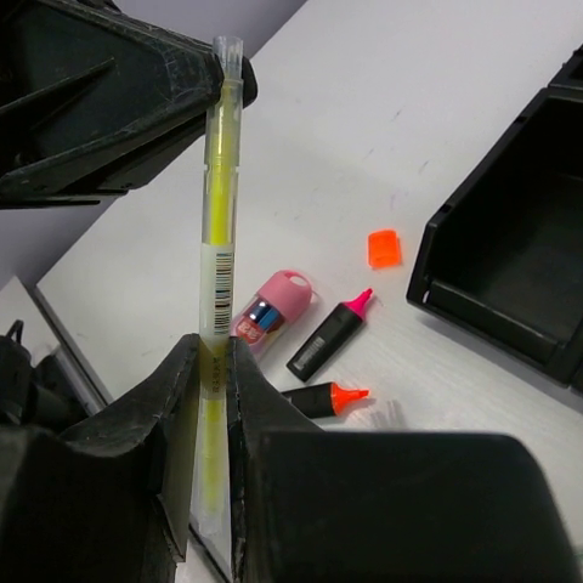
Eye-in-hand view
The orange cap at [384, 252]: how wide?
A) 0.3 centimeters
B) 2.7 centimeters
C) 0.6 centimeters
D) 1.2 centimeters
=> B)
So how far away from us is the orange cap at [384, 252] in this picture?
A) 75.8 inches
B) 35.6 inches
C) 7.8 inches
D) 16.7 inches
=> D)
